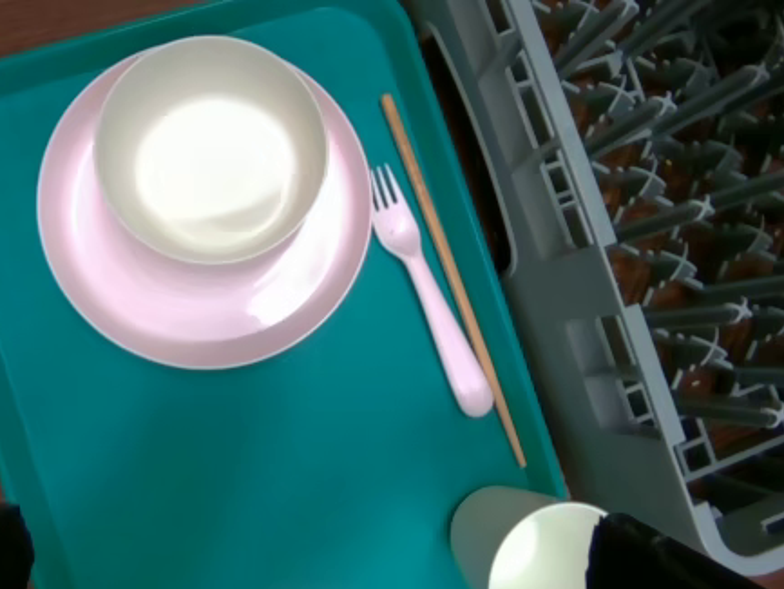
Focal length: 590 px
Input: Compute the distance along the gripper's forward axis from the finger tips to the cup at (520, 533).
A) 13.2 centimeters B) 25.7 centimeters
Output: A) 13.2 centimeters
Input: Tell me the gap between the fingertips and the teal tray at (239, 495).
A) 38.8 centimeters B) 17.4 centimeters C) 25.9 centimeters D) 58.0 centimeters
Output: C) 25.9 centimeters
Input: How deep is the bowl at (210, 154) relative to the fingertips, in the gripper's pointing direction?
A) 14.9 centimeters B) 28.2 centimeters C) 53.6 centimeters
Output: B) 28.2 centimeters
Input: Relative to the claw's center line in the wrist camera, how far up or down is the bowl at (210, 154)?
Output: Up by 1.2 centimeters.
Input: Is the plate at (198, 316) positioned less than 10 centimeters from the arm's fingertips?
A) No B) Yes
Output: A) No
Input: How big is the sideways gap from the hand to the bowl at (210, 154), and which way?
A) right by 5.8 centimeters B) left by 5.8 centimeters
Output: B) left by 5.8 centimeters
